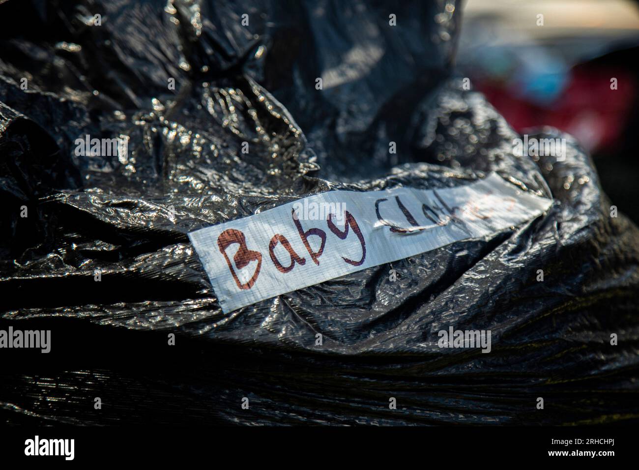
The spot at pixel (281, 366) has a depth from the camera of 43.4 cm.
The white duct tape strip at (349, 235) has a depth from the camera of 45.2 cm.
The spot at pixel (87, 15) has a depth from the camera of 50.2 cm.
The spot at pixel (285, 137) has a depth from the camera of 49.4 cm.
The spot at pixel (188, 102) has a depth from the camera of 50.4 cm.
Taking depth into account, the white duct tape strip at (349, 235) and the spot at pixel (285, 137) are 8.4 cm apart.
